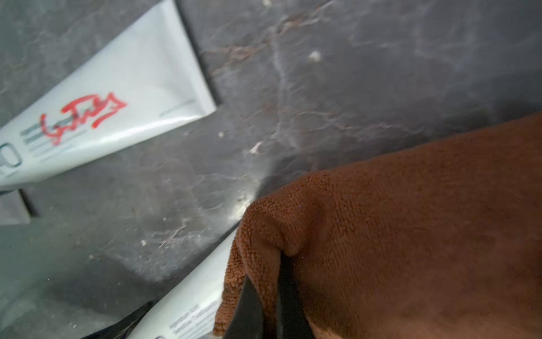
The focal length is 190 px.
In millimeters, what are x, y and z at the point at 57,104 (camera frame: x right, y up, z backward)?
(-108, 29, -97)

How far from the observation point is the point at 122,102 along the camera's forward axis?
95mm

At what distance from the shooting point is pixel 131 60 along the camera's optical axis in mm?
91

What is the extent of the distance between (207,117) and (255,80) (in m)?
0.031

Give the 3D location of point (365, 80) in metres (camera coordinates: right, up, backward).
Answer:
(0.041, 0.033, -0.080)

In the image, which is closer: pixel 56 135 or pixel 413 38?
pixel 413 38

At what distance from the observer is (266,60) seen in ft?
0.282

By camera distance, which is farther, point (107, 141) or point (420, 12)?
point (107, 141)

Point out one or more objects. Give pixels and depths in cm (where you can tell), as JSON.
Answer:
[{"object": "cloth", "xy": [411, 234]}, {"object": "tube", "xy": [190, 293], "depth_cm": 11.9}]

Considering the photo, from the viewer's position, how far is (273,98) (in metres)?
0.090

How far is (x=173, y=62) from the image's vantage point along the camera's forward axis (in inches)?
3.55

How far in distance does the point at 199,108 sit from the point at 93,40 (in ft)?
0.238

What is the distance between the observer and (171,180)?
118 millimetres

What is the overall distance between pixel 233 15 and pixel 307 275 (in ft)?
0.377

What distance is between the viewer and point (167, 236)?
132mm

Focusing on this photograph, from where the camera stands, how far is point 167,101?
94 millimetres

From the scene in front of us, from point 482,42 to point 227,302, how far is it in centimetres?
13.5

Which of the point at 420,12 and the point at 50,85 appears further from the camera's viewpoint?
the point at 50,85
